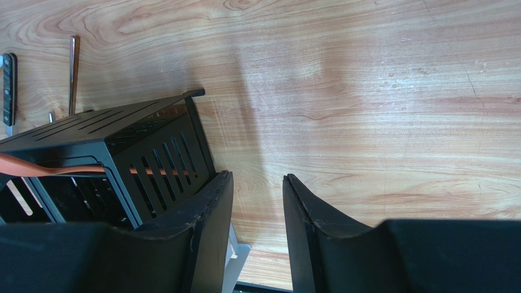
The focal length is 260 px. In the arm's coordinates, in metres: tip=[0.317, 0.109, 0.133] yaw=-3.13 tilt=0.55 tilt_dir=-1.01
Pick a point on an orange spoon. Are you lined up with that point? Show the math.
Orange spoon: at (15, 167)
Spot straight below the gripper: (295, 114)
Gap right in the picture ≈ -0.148 m
Gap up in the picture ≈ 0.000 m
Picture right, in the arm's axes = (cos(yaw), sin(yaw)) = (cos(-3.13), sin(-3.13)) = (-1.000, -0.012)
Picture up, in the arm's axes = (-sin(yaw), cos(yaw)) = (0.012, -1.000)
Move = gap right · picture right + gap up · picture up = -0.148 · (-1.000, -0.012) + 0.000 · (0.012, -1.000) = (0.148, 0.002) m
Target = tip + move = (0.317, 0.109) + (0.148, 0.002) = (0.465, 0.111) m
Distance to move = √(0.148² + 0.002²) = 0.148 m
Lined up (within 0.02 m)? 0.148 ≥ 0.02, so no
